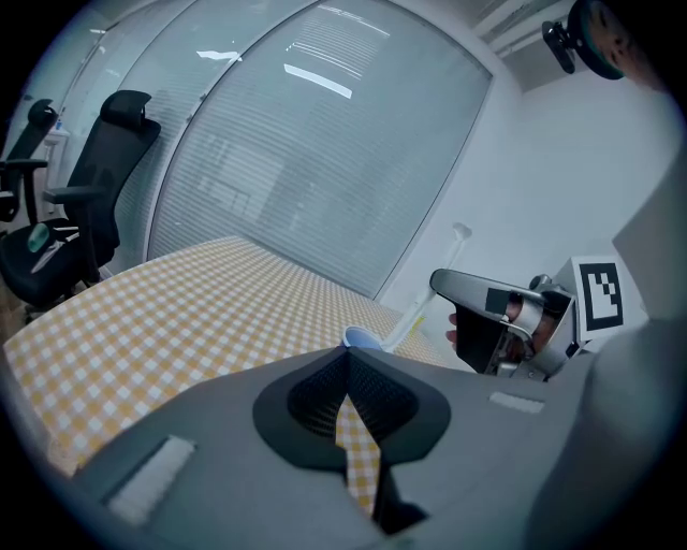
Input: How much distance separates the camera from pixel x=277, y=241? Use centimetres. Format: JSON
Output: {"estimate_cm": 56.6}
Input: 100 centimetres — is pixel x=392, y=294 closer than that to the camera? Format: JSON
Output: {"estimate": true}
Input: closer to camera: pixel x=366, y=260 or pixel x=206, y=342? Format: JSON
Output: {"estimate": "pixel x=206, y=342"}
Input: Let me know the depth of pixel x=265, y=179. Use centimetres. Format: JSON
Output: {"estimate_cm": 49.3}
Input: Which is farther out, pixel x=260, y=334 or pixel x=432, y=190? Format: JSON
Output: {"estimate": "pixel x=432, y=190"}
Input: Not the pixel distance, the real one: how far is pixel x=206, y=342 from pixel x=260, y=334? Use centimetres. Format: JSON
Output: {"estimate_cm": 7.4}
